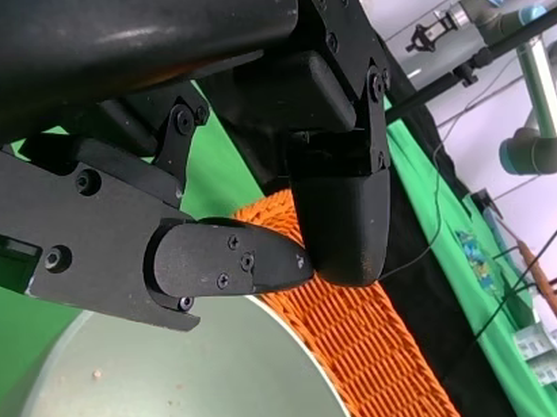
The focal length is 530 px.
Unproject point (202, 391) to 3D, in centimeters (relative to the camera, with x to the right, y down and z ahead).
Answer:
(-4.0, 9.7, 28.6)

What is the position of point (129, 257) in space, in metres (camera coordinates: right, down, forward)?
(-0.027, 0.009, 0.099)

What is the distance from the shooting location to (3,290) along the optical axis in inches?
10.60

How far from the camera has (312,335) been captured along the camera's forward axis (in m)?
0.472

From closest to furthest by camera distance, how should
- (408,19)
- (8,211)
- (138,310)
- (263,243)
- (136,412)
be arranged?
(8,211) → (138,310) → (263,243) → (136,412) → (408,19)

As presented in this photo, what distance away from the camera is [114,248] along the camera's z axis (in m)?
0.096

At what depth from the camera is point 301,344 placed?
0.289 m

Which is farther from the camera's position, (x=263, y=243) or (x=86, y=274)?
(x=263, y=243)

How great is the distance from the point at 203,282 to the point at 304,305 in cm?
37.2

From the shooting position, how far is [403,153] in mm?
979

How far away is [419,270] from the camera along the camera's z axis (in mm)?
944

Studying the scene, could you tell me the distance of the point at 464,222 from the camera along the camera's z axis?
114.1 cm

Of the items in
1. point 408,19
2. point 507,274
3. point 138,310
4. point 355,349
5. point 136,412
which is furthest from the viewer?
point 408,19

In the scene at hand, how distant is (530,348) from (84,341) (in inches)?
37.18

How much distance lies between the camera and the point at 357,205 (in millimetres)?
135

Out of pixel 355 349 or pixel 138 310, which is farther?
pixel 355 349

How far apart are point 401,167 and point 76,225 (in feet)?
2.910

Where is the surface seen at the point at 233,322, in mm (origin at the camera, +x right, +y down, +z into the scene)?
(-22, 58, 274)

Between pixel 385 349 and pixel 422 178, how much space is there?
0.613 m

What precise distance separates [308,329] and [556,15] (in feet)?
2.208

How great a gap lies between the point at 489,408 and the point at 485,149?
1.225 m

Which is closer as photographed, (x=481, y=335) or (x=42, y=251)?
(x=42, y=251)

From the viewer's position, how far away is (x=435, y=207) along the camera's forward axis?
100.0 cm
